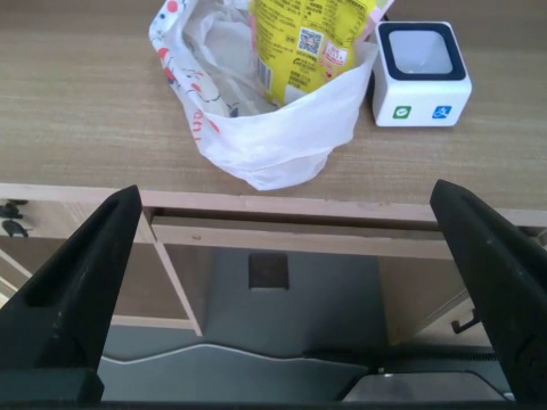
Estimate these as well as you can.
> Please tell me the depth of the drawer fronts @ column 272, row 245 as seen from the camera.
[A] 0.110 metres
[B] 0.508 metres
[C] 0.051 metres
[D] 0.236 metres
B
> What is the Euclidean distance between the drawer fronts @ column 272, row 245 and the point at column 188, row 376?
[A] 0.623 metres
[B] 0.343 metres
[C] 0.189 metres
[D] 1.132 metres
A
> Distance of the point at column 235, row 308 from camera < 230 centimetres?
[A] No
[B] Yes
B
